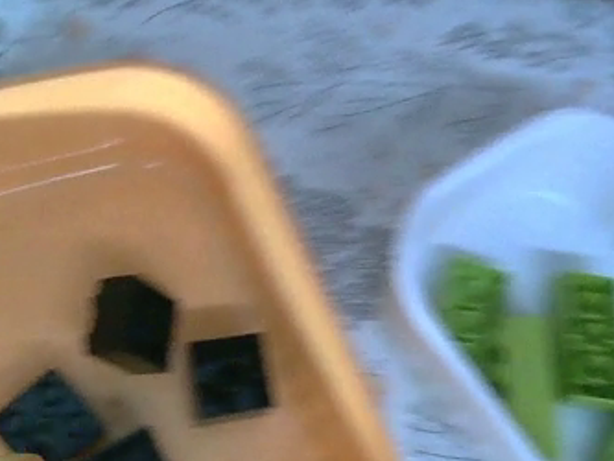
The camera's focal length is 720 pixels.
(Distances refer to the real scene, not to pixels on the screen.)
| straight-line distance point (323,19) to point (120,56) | 4.6 inches |
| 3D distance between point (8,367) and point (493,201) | 9.6 inches |
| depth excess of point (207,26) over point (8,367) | 3.8 inches |
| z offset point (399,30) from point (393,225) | 2.2 inches |
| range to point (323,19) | 16.4 inches |
